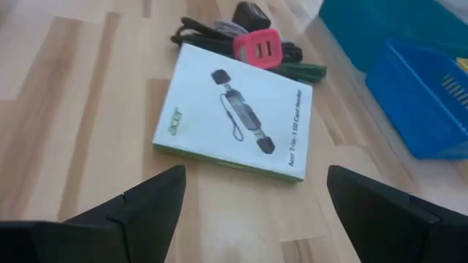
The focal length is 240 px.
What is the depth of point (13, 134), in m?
0.154
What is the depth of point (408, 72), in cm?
25.8
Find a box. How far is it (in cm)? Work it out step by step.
Pixel: (236, 113)
Opposite edges: (166, 95), (308, 139)
Size in pixels = √((308 − 166)² + (139 − 95)²) = 149 px
True size ≈ 11.6 cm
Depth = focal length × true size / size in pixels = 240 × 11.6 / 149 = 18.7 cm
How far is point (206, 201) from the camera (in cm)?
16.5
